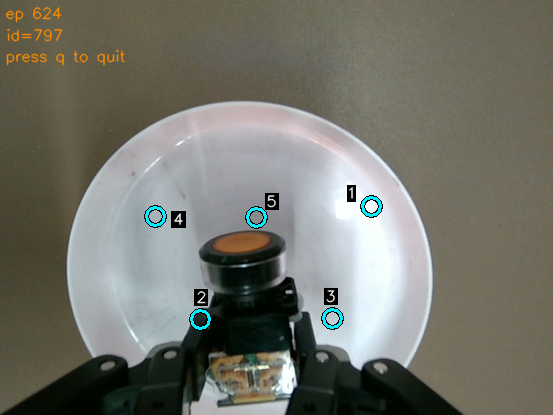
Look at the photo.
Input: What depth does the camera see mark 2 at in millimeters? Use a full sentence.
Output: Relative to the camera, mark 2 sits at a depth of 145 millimetres.
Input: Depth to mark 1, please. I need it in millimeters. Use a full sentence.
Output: From the look of it, mark 1 is 170 millimetres from the camera.
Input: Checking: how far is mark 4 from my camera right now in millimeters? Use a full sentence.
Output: Mark 4 appears at a camera distance of 178 millimetres.
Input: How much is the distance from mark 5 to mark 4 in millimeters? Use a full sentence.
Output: The segment joining mark 5 and mark 4 has a length of 53 millimetres.
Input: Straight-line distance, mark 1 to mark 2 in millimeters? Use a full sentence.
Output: From mark 1 to mark 2 it is 99 millimetres.
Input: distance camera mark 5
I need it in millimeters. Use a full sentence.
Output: The estimated depth of mark 5 from the camera is 178 millimetres.
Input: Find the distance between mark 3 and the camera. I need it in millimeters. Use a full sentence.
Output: Mark 3 has a depth from the camera of 187 millimetres.
